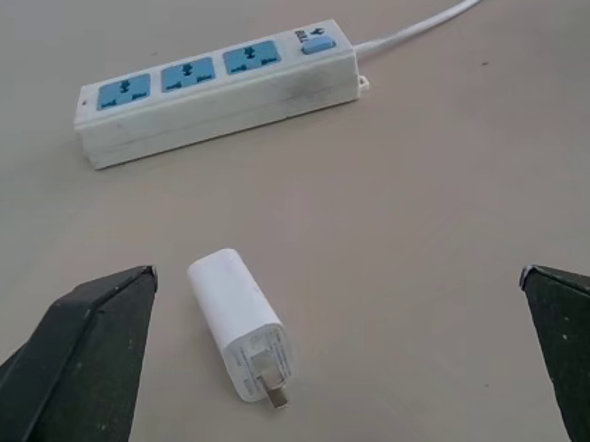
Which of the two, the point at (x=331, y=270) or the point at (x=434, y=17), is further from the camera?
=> point at (x=434, y=17)
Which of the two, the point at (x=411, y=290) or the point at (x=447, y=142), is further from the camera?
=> point at (x=447, y=142)
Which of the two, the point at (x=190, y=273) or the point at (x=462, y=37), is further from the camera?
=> point at (x=462, y=37)
